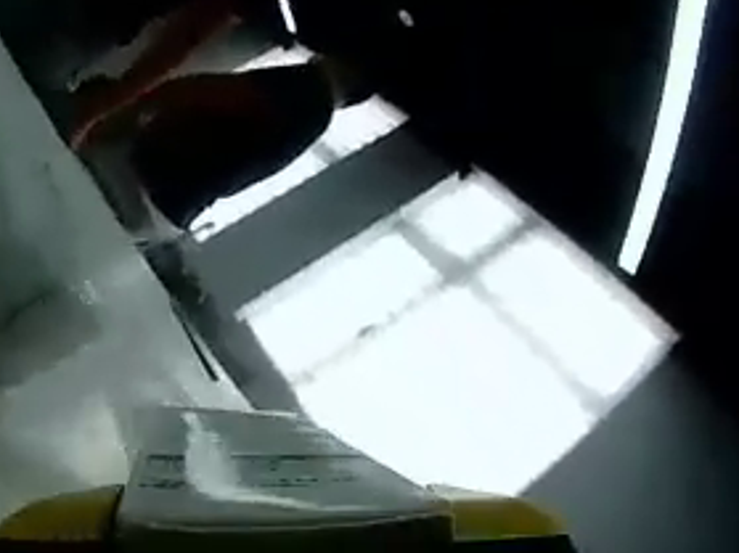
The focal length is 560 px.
(1) Guess how far the surface at <1, 371> is from the lens. Report lengths in centimetres. No need to be exact.
Solution: 19 cm.
(2) Guess how far the surface at <78, 398> is from the lens. Report lengths in centimetres. No need to be exact.
Solution: 33 cm.
(3) Guess how far the surface at <88, 445> is from the lens. Report lengths in centimetres. No need to be exact.
Solution: 29 cm.
(4) Guess how far the surface at <560, 289> is from the lens. Report lengths in centimetres. No need to be exact.
Solution: 298 cm.
